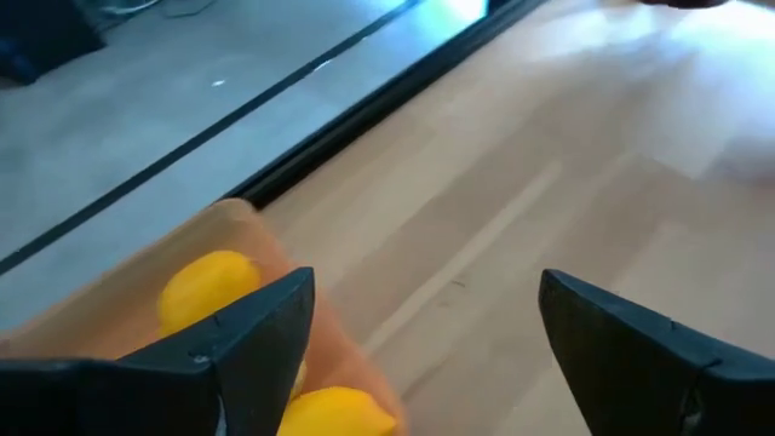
TCP to the yellow lemon seen at (219,277) along tool axis (inches): 4.9
sideways alignment to the yellow lemon seen at (219,277) (inches; use signs: + is right): -4.7
